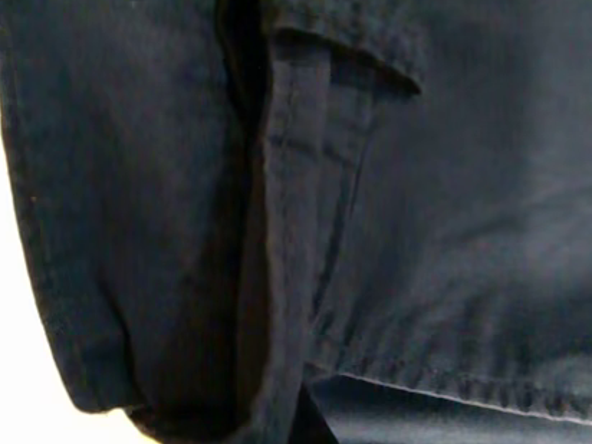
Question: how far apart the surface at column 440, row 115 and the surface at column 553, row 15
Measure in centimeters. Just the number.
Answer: 4.5

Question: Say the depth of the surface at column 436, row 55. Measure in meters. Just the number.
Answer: 0.145

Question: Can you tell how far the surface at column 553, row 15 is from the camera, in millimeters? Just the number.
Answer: 152

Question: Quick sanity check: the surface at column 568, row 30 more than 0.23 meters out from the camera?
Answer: No.

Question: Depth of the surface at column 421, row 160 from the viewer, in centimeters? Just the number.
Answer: 15.5

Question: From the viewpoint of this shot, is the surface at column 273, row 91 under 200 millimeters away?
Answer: Yes.

